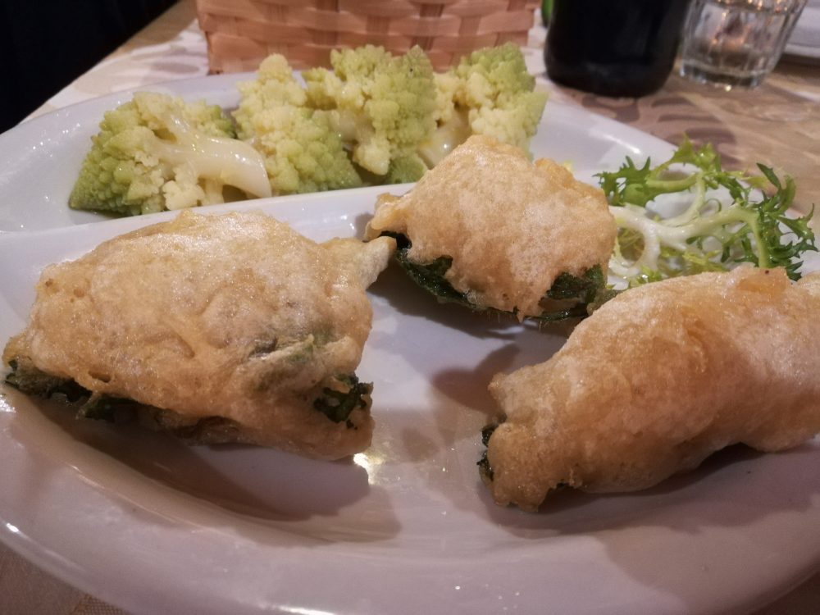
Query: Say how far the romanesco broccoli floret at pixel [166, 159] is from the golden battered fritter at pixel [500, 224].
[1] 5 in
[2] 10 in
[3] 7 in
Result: [1] 5 in
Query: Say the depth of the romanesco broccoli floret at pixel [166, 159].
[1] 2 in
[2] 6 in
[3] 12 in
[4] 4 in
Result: [3] 12 in
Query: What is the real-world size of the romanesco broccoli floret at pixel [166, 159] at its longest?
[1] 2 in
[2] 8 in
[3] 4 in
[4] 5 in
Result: [1] 2 in
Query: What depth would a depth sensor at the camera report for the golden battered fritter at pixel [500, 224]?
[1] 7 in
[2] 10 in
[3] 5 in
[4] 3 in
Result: [2] 10 in
